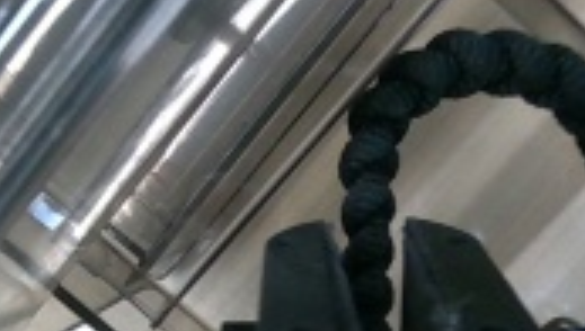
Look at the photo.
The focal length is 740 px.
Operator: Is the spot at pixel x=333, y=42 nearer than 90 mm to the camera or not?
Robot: No
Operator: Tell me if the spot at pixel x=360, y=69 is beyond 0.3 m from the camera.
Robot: No
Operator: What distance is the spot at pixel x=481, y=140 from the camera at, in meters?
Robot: Around 0.152 m
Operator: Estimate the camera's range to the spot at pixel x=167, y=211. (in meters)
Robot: Around 0.158 m
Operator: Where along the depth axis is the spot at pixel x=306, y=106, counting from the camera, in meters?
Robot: Around 0.155 m
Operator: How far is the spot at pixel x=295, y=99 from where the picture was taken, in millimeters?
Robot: Around 156 mm
